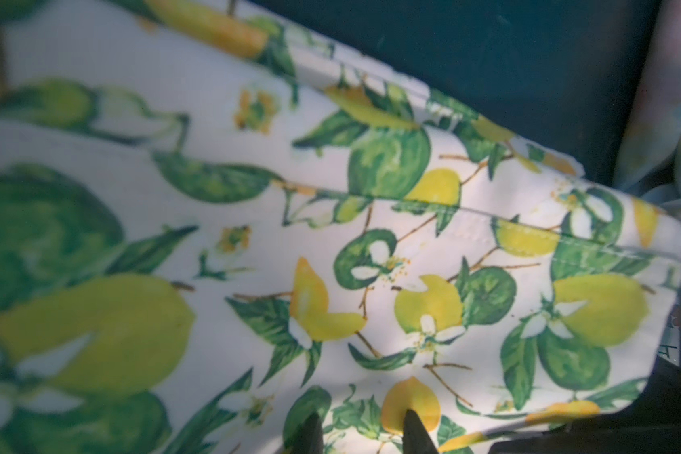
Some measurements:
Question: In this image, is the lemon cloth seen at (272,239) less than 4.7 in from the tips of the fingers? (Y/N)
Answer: Y

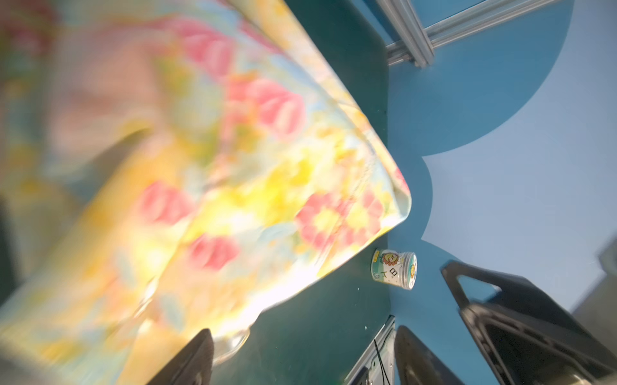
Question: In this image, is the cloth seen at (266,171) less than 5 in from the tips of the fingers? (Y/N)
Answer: Y

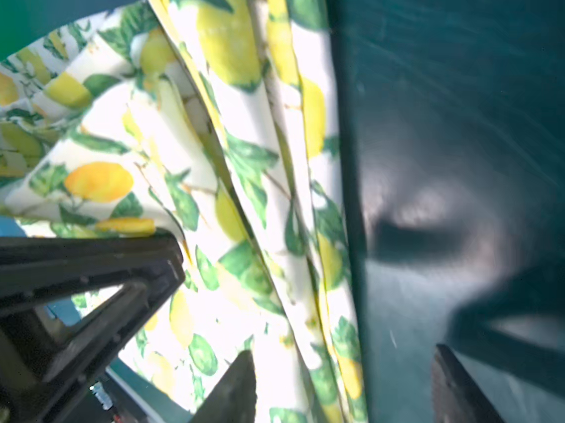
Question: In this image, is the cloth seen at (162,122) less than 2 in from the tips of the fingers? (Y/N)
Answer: N

